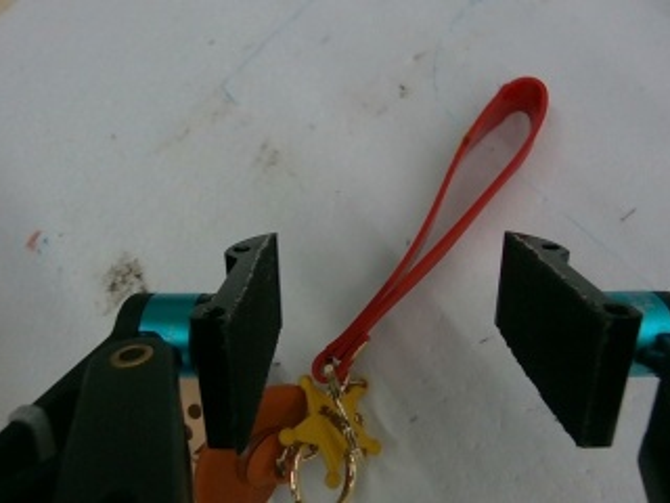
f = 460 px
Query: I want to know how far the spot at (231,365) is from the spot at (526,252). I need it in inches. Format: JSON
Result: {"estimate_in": 2.4}
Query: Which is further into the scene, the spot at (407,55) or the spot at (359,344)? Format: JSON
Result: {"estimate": "spot at (407,55)"}
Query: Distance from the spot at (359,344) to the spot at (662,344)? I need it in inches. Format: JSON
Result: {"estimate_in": 2.8}
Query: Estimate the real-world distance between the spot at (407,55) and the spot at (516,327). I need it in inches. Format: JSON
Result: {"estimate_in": 4.4}
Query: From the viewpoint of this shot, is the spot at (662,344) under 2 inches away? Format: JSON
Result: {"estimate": false}
